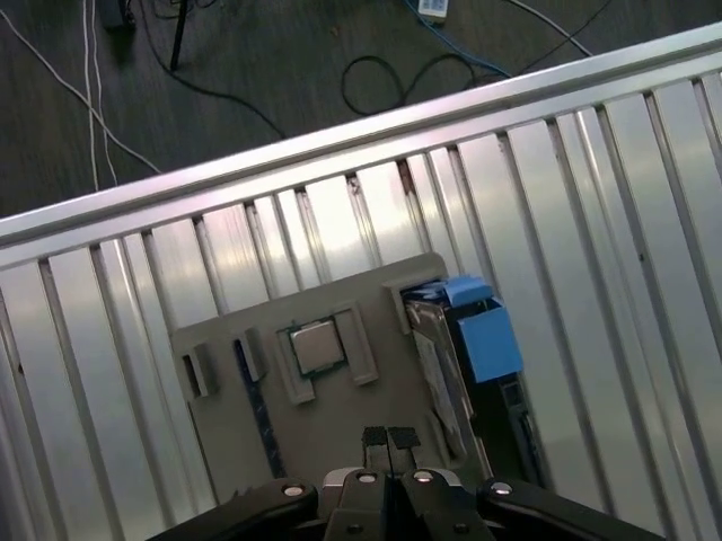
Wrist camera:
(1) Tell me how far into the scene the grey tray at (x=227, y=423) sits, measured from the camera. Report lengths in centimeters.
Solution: 32.5 centimeters
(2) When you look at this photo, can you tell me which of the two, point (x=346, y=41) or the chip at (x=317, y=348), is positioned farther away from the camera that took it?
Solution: Point (x=346, y=41)
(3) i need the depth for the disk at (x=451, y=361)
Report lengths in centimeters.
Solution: 19.0 centimeters
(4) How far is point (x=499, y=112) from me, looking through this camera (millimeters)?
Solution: 345 millimeters
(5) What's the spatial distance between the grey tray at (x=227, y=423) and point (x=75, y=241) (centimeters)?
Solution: 17.8 centimeters
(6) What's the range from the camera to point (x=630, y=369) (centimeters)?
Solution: 33.8 centimeters
